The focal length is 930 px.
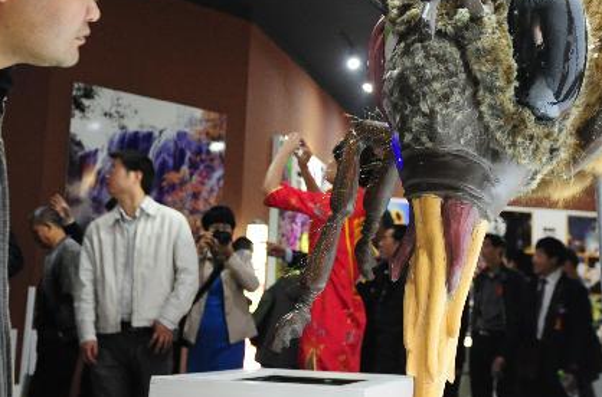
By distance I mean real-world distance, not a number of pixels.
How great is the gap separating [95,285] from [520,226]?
6.74 meters

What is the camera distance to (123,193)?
4519mm

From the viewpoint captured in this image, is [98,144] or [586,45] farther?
[98,144]

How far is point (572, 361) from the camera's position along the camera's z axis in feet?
19.6

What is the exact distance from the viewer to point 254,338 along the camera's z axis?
5.04 metres

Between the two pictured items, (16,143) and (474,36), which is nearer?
(474,36)

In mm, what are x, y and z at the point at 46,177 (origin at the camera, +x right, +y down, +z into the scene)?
(-2242, -186, 8161)

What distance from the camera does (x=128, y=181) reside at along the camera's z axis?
14.8 ft

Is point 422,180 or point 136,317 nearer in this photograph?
point 422,180

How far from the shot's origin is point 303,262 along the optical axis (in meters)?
1.67

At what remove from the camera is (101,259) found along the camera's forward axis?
14.7ft

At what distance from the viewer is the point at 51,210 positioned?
6392 mm

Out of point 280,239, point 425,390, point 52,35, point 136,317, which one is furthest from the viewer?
point 280,239

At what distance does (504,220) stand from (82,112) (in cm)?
388

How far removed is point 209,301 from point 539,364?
2.44 metres

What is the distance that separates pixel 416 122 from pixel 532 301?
5394mm

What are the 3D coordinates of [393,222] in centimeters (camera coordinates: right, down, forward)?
(45, 11, 455)

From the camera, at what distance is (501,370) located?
21.2 feet

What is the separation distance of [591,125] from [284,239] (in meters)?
8.96

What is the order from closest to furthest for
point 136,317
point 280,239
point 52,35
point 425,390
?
point 425,390 → point 52,35 → point 136,317 → point 280,239

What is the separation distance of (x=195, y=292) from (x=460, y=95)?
141 inches

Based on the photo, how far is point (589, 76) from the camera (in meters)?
1.41

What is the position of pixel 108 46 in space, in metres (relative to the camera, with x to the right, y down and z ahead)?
(-1.81, -1.43, 8.68)
